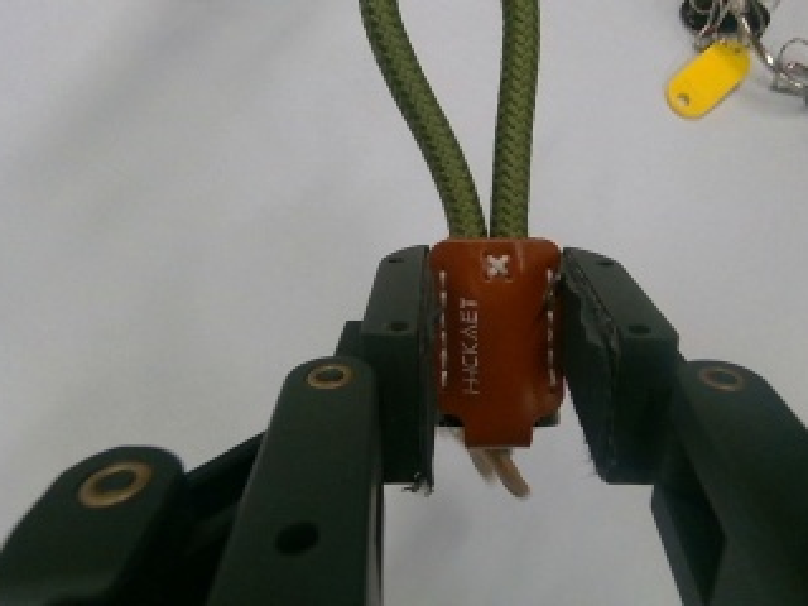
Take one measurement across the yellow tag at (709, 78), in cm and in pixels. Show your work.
Physical size ≈ 2.0 cm
Endpoints: (695, 61), (723, 94)
Size in pixels = √((723 − 695)² + (94 − 61)²) = 43 px
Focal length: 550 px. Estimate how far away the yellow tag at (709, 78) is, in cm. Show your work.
Distance from the camera = focal length × physical size ÷ size in pixels = 550 × 2.0 ÷ 43 = 25.6 cm
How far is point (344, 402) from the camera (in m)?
0.069
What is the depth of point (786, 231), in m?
0.249
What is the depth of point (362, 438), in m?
0.063
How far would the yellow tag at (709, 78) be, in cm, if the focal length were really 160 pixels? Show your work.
Distance from the camera = focal length × physical size ÷ size in pixels = 160 × 2.0 ÷ 43 = 7.4 cm
